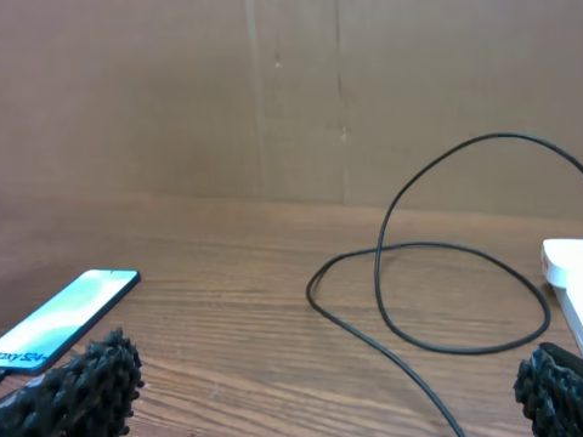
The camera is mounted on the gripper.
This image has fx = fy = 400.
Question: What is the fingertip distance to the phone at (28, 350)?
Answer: Distance is 40.7 centimeters.

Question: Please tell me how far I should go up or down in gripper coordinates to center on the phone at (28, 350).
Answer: It's 19.5 centimeters down in the gripper's frame.

